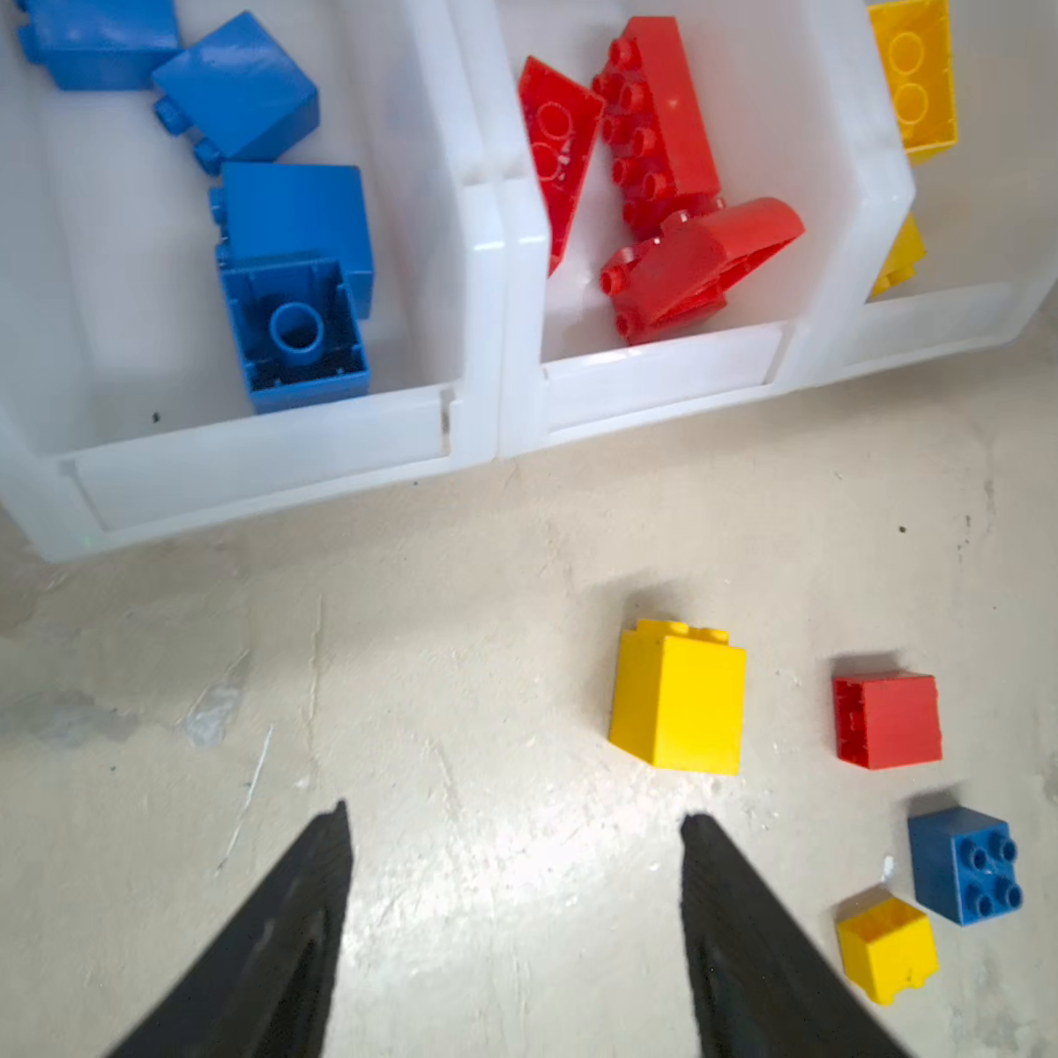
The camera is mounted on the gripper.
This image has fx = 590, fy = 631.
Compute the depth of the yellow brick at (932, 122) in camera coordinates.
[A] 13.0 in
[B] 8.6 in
B
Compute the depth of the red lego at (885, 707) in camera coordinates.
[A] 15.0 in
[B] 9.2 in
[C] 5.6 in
B
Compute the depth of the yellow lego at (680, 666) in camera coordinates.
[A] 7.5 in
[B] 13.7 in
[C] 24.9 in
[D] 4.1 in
A
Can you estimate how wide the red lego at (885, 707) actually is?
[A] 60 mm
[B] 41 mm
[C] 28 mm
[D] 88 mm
B
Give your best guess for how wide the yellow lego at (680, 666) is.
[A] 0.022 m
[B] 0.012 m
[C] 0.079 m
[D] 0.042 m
D
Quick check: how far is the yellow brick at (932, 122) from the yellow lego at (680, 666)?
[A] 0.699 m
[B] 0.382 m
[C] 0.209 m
C
